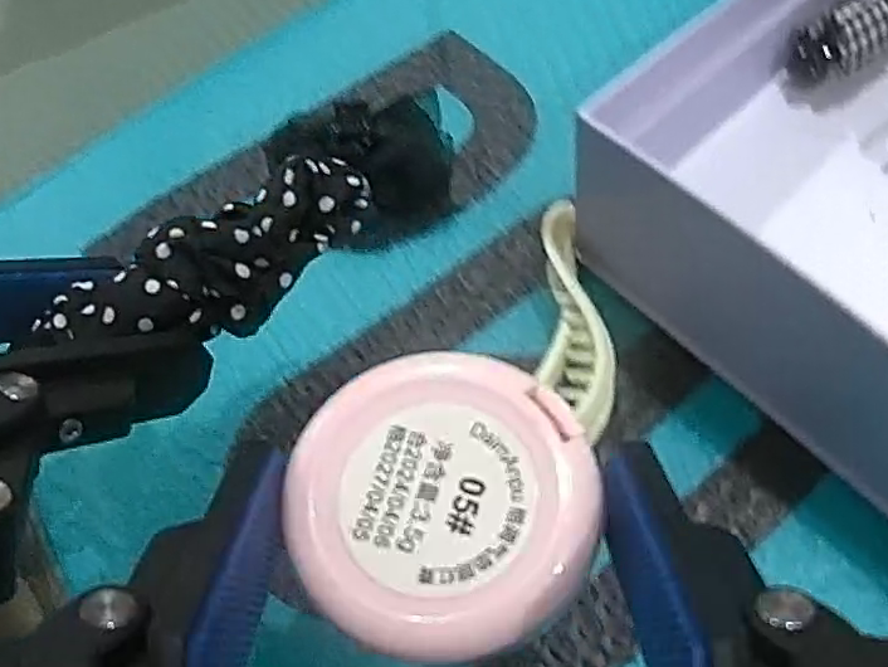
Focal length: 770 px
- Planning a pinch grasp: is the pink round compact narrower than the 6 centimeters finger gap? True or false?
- True
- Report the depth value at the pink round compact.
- 10.9 centimeters
